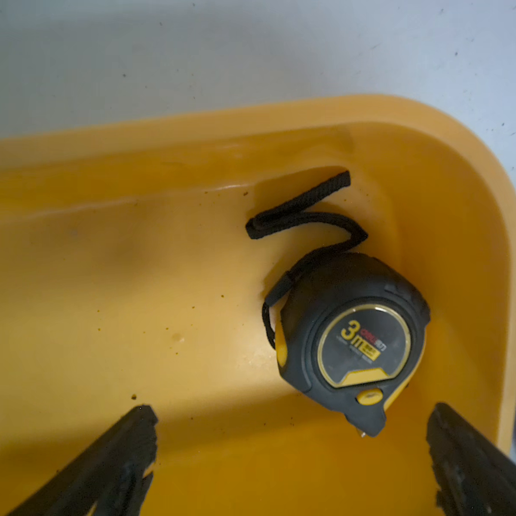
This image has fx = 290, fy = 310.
TCP to the tape measure located at (353, 344) along tool axis - 26 mm.
the tape measure located at (353, 344) sideways distance from gripper - Right 24 mm.
